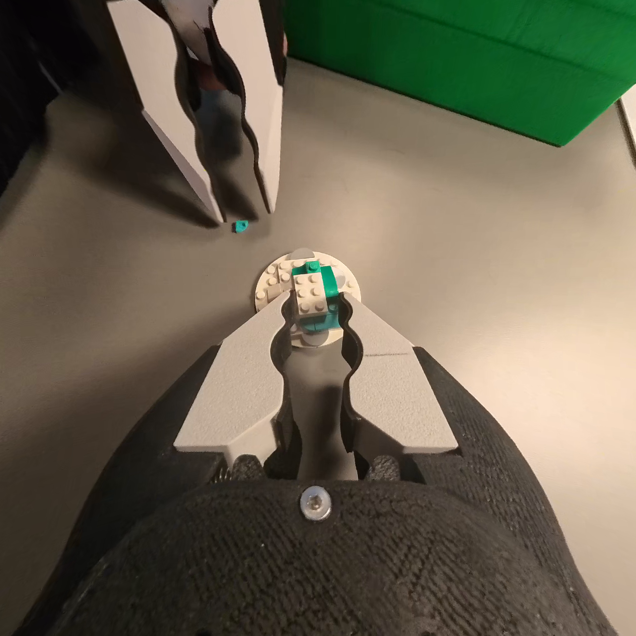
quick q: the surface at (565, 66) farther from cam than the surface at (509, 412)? yes
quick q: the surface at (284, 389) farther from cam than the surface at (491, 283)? no
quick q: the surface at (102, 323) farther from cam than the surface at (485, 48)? no
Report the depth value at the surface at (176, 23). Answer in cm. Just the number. 14.7
